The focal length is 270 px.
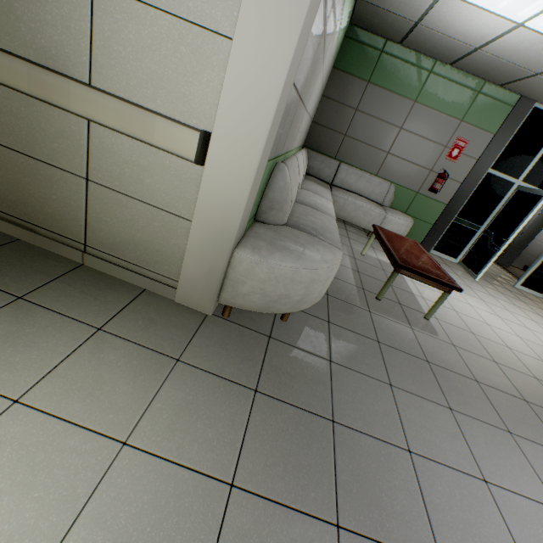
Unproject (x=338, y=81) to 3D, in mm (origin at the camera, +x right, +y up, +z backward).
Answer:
(1331, 3790, -5426)

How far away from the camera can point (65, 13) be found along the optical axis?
4.53ft

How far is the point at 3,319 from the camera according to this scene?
1.46 metres

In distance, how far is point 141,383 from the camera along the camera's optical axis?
1.43 metres

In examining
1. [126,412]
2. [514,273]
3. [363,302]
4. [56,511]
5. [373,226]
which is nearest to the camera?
[56,511]

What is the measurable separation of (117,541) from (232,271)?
4.33 ft

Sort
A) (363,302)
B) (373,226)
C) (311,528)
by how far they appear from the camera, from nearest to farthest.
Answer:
1. (311,528)
2. (363,302)
3. (373,226)

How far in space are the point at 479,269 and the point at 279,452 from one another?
248 inches

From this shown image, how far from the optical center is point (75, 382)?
1.32 m

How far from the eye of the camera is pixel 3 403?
1148 millimetres

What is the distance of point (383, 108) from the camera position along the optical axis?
550 centimetres

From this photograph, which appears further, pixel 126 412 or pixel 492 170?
pixel 492 170

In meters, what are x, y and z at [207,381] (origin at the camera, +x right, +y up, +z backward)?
(-0.37, -0.63, -1.57)

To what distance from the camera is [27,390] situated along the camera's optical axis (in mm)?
1218

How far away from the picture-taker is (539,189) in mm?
5133

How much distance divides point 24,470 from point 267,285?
55.4 inches

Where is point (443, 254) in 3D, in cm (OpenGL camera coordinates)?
(416, 40, -658)

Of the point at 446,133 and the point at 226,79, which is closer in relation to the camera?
the point at 226,79

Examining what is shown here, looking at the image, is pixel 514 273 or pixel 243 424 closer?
pixel 243 424

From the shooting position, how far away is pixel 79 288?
1825 millimetres

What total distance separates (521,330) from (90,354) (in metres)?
5.53

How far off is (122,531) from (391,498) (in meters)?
1.23

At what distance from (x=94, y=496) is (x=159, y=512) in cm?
25
